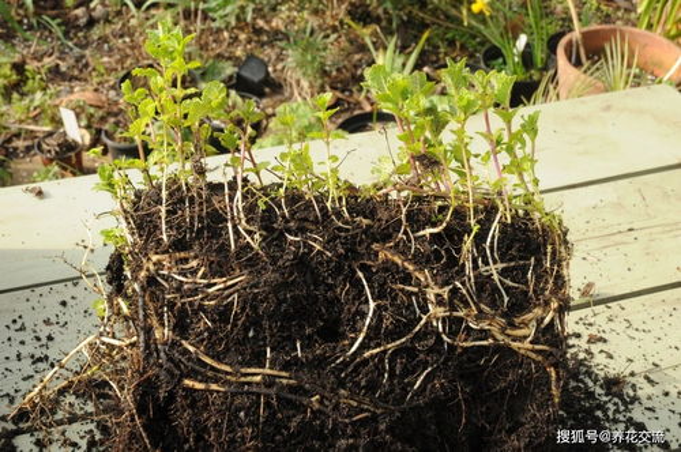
Which of the two, the white root near 491,262 or the black plastic pot near 365,121, is further from the camera?
=> black plastic pot
